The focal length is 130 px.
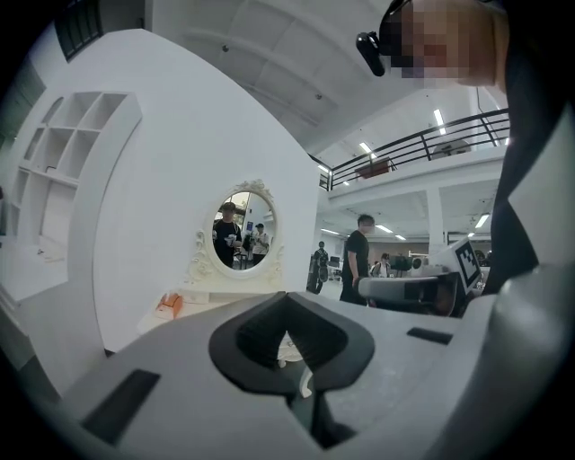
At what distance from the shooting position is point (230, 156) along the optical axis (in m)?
0.89

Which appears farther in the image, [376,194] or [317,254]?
[317,254]

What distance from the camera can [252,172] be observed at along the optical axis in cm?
98.1

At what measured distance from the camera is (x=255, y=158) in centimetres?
100.0

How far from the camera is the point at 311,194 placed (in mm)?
1305

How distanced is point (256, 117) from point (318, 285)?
4.31 metres

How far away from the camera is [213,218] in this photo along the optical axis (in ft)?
2.67

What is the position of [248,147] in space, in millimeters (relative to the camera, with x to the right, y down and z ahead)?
(-310, -646, 968)

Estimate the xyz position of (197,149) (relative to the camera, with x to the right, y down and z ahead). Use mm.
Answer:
(-621, -546, 757)

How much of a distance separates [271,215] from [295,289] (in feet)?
2.22

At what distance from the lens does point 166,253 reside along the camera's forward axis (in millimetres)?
655

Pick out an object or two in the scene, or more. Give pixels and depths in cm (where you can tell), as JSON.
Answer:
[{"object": "dressing table", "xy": [215, 300], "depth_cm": 73.5}, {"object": "oval mirror", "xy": [244, 229]}]

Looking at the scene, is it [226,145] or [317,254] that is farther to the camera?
[317,254]

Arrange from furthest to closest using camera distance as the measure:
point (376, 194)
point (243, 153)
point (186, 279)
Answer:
point (376, 194)
point (243, 153)
point (186, 279)

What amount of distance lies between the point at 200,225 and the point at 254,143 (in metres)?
0.78

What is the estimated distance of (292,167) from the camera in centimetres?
119.9

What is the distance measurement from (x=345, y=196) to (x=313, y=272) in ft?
7.79

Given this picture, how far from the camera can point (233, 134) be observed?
89.7 cm
